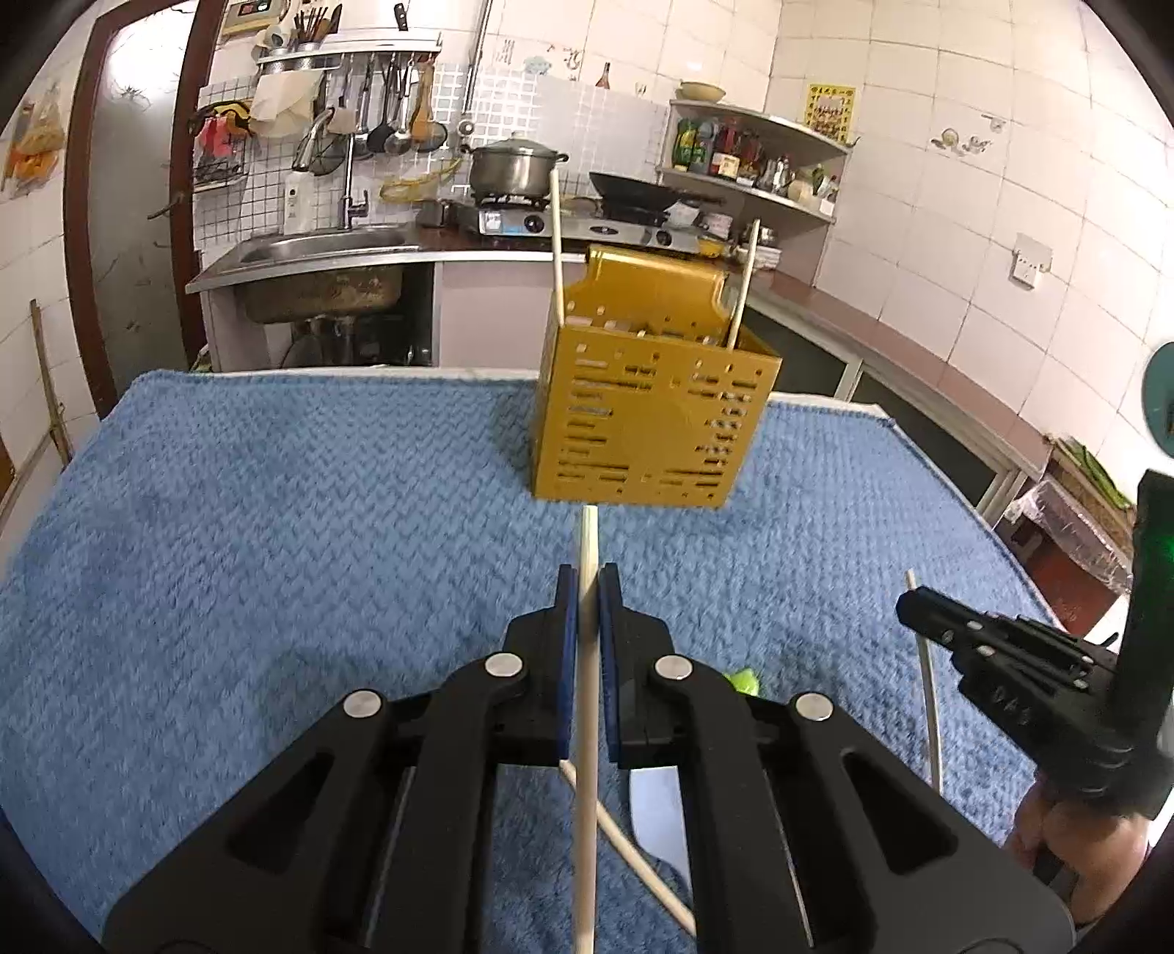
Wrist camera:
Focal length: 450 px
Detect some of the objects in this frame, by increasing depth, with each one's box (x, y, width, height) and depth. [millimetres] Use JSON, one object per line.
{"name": "white plastic spatula", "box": [629, 766, 62, 126], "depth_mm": 158}
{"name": "yellow utensil holder", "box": [533, 246, 248, 262], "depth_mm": 284}
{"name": "hanging ladle", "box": [367, 58, 31, 95], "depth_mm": 980}
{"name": "gas stove", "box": [458, 204, 243, 51], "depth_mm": 998}
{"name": "metal sink", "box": [239, 226, 181, 39], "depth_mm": 1010}
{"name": "hanging ladle", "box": [384, 57, 31, 99], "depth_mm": 1015}
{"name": "silver cooking pot", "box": [470, 133, 99, 69], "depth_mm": 1019}
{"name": "black frying pan", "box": [590, 172, 92, 40], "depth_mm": 1231}
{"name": "yellow bowl", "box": [677, 81, 49, 22], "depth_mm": 1286}

